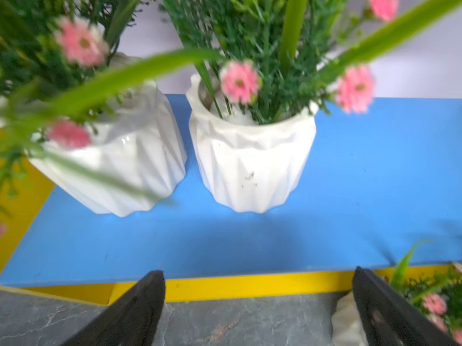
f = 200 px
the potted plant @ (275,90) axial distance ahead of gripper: 0.041 m.
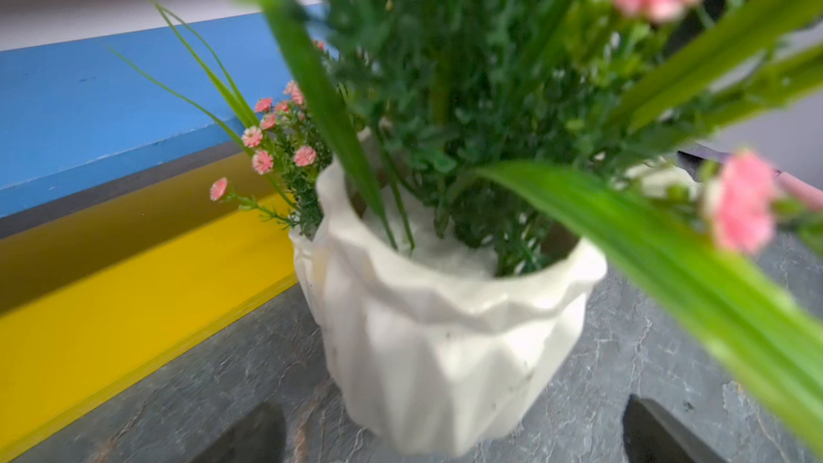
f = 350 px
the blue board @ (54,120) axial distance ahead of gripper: 0.131 m.
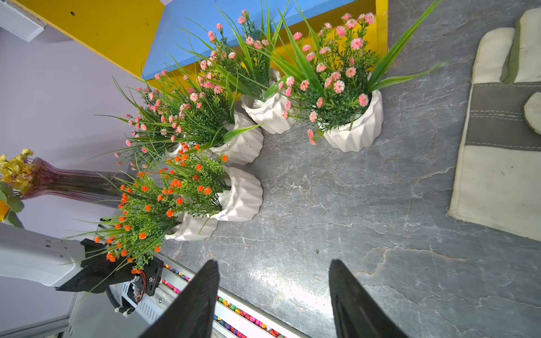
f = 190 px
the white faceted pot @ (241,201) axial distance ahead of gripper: 0.188 m.
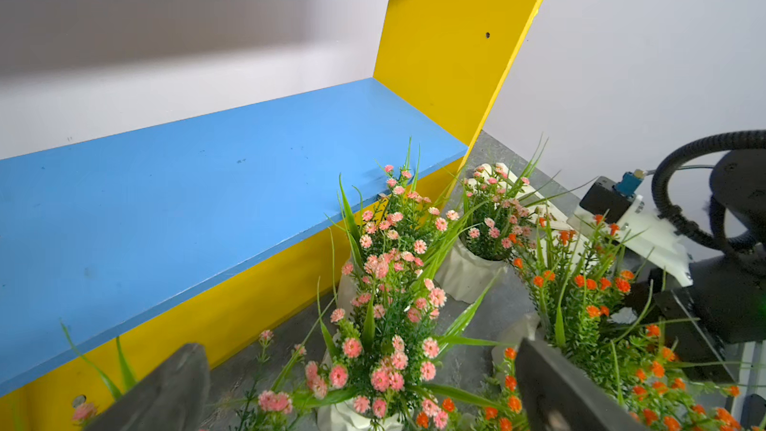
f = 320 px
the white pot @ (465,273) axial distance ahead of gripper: 0.245 m.
